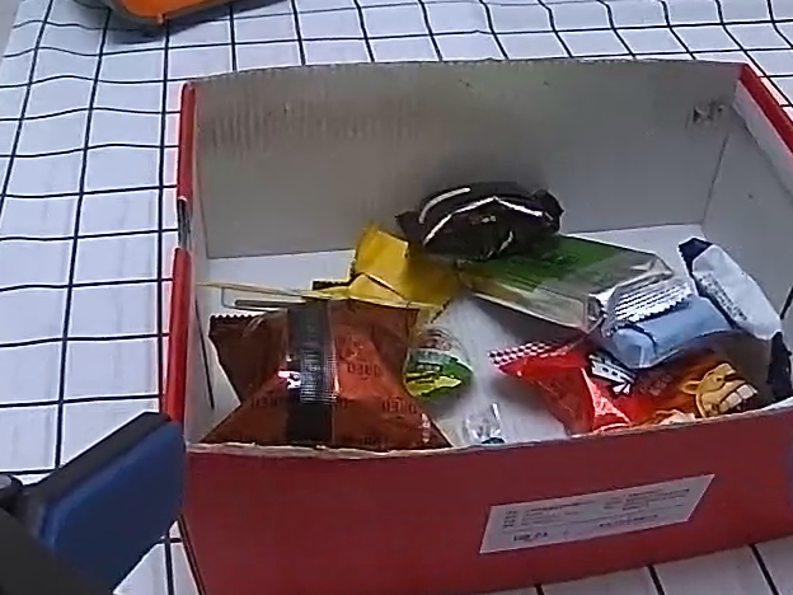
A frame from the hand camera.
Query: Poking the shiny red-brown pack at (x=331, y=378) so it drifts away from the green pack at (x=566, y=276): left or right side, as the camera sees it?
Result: Right.
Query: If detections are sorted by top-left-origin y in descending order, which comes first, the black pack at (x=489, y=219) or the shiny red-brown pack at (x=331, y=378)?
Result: The shiny red-brown pack.
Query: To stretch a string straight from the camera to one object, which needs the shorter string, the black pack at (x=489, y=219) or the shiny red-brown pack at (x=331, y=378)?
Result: The shiny red-brown pack.
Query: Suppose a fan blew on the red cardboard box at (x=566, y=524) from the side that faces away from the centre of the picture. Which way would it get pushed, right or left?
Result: Left.
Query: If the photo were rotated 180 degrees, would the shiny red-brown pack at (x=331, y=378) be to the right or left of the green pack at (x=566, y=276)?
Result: Right.
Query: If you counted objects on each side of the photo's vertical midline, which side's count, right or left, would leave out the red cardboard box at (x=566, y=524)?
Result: Left.
